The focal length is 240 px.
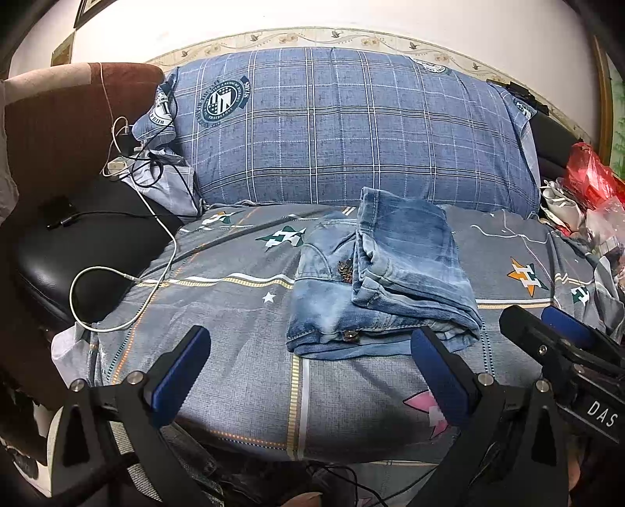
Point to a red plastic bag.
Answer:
(590, 176)

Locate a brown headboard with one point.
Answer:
(59, 117)

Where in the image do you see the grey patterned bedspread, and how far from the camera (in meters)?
(234, 351), 0.225 meters

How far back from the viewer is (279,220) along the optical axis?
443 mm

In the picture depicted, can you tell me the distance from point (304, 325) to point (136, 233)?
1.172ft

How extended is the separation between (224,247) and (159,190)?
0.734ft

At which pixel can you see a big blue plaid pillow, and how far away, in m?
[352, 129], 0.502 m

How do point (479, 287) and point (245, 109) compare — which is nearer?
point (479, 287)

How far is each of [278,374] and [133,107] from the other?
2.692ft

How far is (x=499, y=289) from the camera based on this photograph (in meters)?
0.280

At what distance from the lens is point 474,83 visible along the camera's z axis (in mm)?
441

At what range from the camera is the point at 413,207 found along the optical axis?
0.266m

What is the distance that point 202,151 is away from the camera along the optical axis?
0.518 meters

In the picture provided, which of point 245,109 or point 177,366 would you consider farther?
point 245,109

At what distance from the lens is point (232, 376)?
204 millimetres

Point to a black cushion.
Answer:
(78, 250)

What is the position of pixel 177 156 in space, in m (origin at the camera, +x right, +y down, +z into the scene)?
(-0.318, -0.240, 0.470)

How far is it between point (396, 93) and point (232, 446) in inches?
28.44

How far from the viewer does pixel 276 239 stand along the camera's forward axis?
0.392 meters

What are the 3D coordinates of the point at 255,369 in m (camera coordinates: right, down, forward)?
(-0.054, 0.110, 0.211)

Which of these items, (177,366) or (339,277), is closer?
(177,366)

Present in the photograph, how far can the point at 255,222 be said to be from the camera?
1.527 feet
